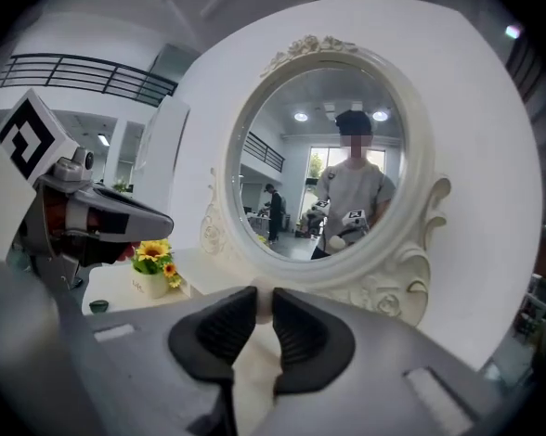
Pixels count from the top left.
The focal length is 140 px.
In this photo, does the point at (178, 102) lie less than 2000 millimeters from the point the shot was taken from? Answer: yes
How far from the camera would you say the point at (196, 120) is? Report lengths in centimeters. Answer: 84.3 centimeters
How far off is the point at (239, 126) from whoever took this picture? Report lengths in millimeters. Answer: 410 millimeters
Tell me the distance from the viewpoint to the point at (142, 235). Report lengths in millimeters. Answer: 103 millimeters
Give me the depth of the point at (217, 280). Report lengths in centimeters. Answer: 34.8 centimeters
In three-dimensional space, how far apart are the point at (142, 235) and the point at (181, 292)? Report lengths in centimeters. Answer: 37.0 centimeters
